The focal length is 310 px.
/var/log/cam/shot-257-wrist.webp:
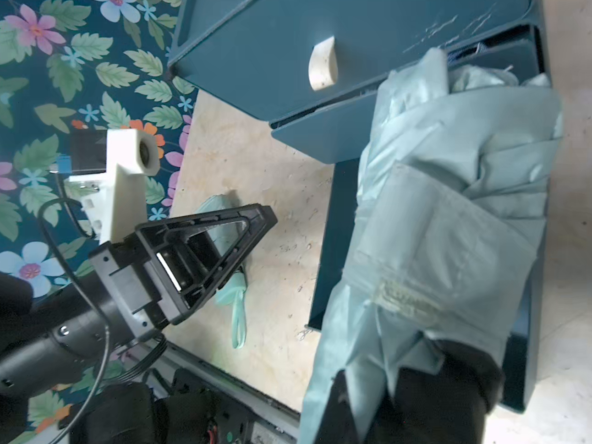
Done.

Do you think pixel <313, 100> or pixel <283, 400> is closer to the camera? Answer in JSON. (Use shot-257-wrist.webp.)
{"result": "pixel <313, 100>"}
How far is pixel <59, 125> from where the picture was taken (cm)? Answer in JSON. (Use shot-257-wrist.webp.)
{"result_cm": 63.8}
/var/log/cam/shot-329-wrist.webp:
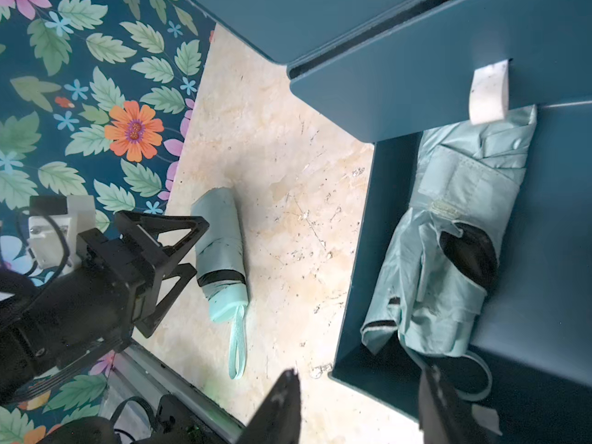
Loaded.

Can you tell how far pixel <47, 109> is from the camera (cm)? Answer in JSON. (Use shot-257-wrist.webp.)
{"result_cm": 62.7}
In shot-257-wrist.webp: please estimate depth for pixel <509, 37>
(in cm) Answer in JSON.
{"result_cm": 13.7}
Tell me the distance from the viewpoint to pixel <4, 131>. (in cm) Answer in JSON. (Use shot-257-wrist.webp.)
{"result_cm": 59.7}
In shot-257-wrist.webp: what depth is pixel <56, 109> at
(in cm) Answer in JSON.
{"result_cm": 63.5}
